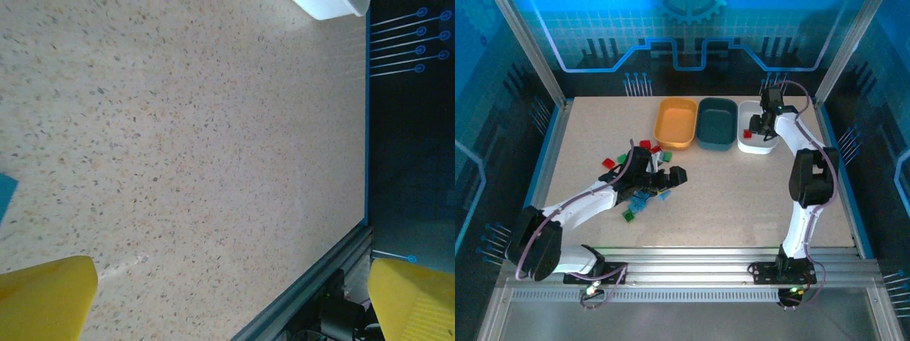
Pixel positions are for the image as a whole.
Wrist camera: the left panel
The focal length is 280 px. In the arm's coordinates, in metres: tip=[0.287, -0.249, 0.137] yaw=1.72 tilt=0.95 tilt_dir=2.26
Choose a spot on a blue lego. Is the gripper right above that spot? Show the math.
Blue lego: pixel (6, 195)
Going straight down, the gripper lands at: (78, 217)
Gap right in the image ≈ -0.040 m
Gap up in the image ≈ 0.019 m
Image right, in the arm's axes = (cos(yaw), sin(yaw)) = (cos(1.72), sin(1.72)) = (-0.149, 0.989)
Image up, in the arm's axes = (-sin(yaw), cos(yaw)) = (-0.989, -0.149)
Move = gap right × image right + gap up × image up = -0.040 × (-0.149, 0.989) + 0.019 × (-0.989, -0.149) = (-0.013, -0.042) m
Goal = tip + move = (0.287, -0.249) + (-0.013, -0.042) = (0.274, -0.291) m
Distance to move = √((-0.013)² + (-0.042)²) = 0.044 m
Lined up (within 0.02 m)? 0.044 ≥ 0.02, so no
